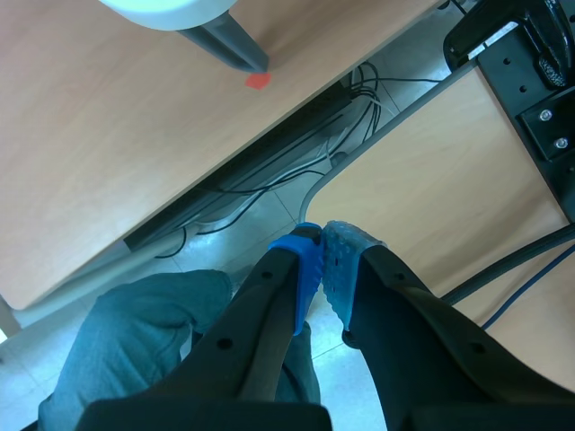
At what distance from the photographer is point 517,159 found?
1.143 ft

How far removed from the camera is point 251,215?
119.7 centimetres

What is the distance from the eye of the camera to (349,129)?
41.74 inches

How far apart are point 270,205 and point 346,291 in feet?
3.522

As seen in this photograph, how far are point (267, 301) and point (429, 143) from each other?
331 mm

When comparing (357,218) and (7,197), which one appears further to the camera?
(7,197)

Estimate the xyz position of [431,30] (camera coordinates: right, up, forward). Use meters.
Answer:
(0.400, 0.545, 0.990)

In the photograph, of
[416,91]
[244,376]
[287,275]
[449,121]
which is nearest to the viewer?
[244,376]

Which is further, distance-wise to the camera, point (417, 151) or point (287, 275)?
point (417, 151)

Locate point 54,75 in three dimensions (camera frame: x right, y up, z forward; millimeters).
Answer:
(-294, 184, 435)

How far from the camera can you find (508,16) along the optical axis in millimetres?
331

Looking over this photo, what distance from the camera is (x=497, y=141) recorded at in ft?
1.142

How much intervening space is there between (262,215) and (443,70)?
27.41 inches

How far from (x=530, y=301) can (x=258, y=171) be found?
451 mm

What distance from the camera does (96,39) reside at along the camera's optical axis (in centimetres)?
41.6

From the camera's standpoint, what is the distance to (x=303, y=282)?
0.109m

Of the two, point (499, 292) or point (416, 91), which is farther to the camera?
point (416, 91)

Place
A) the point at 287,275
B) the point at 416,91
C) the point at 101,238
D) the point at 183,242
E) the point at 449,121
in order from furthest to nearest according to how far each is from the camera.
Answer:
the point at 183,242, the point at 416,91, the point at 101,238, the point at 449,121, the point at 287,275

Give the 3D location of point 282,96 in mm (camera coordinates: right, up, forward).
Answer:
(-9, 141, 392)

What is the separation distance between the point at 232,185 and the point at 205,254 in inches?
26.93

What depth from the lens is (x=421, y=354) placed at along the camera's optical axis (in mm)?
73

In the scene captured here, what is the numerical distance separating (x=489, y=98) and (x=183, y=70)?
0.328 meters

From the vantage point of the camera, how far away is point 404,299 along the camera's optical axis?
79mm
